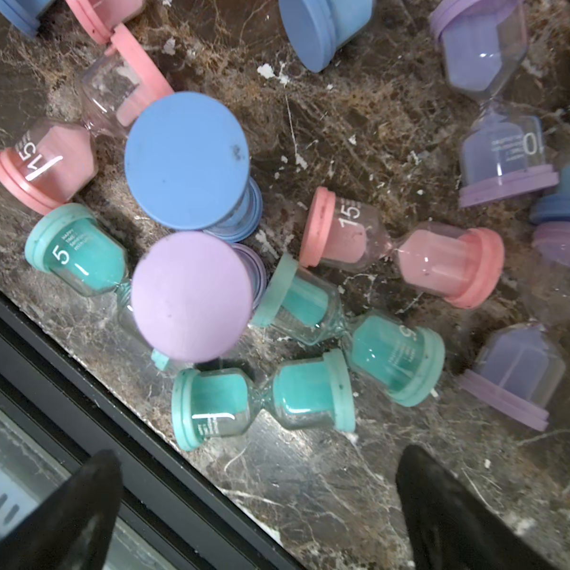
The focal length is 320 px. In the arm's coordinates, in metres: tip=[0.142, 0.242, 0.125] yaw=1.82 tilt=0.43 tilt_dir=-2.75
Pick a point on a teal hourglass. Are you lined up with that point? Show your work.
Teal hourglass: pixel (263, 400)
Where the gripper would land: (272, 358)
Gap right in the image ≈ -0.005 m
Gap up in the image ≈ -0.016 m
Image right, in the arm's axes = (cos(yaw), sin(yaw)) = (cos(1.82), sin(1.82)) = (-0.247, 0.969)
Image up, in the arm's axes = (-sin(yaw), cos(yaw)) = (-0.969, -0.247)
Move = gap right * image right + gap up * image up = -0.005 * (-0.247, 0.969) + (-0.016) * (-0.969, -0.247) = (0.017, -0.001) m
Goal = tip + move = (0.142, 0.242) + (0.017, -0.001) = (0.159, 0.241) m
Length of the move = sqrt(0.017^2 + (-0.001)^2) = 0.017 m
Lined up (within 0.02 m)? 0.017 < 0.02, so yes
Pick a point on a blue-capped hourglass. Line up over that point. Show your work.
Blue-capped hourglass: pixel (188, 159)
Where the gripper would land: (272, 358)
Gap right in the image ≈ -0.026 m
Gap up in the image ≈ 0.089 m
Image right, in the arm's axes = (cos(yaw), sin(yaw)) = (cos(1.82), sin(1.82)) = (-0.247, 0.969)
Image up, in the arm's axes = (-sin(yaw), cos(yaw)) = (-0.969, -0.247)
Move = gap right * image right + gap up * image up = -0.026 * (-0.247, 0.969) + 0.089 * (-0.969, -0.247) = (-0.080, -0.047) m
Goal = tip + move = (0.142, 0.242) + (-0.080, -0.047) = (0.062, 0.195) m
Length of the move = sqrt((-0.080)^2 + (-0.047)^2) = 0.093 m
Lined up before moving (within 0.02 m)? 0.093 >= 0.02, so no
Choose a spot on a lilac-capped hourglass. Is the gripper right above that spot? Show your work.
Lilac-capped hourglass: pixel (192, 296)
Where the gripper would land: (272, 358)
Gap right in the image ≈ -0.024 m
Gap up in the image ≈ 0.046 m
Image right, in the arm's axes = (cos(yaw), sin(yaw)) = (cos(1.82), sin(1.82)) = (-0.247, 0.969)
Image up, in the arm's axes = (-sin(yaw), cos(yaw)) = (-0.969, -0.247)
Move = gap right * image right + gap up * image up = -0.024 * (-0.247, 0.969) + 0.046 * (-0.969, -0.247) = (-0.039, -0.035) m
Goal = tip + move = (0.142, 0.242) + (-0.039, -0.035) = (0.103, 0.207) m
Length of the move = sqrt((-0.039)^2 + (-0.035)^2) = 0.052 m
Lined up (within 0.02 m)? 0.052 >= 0.02, so no
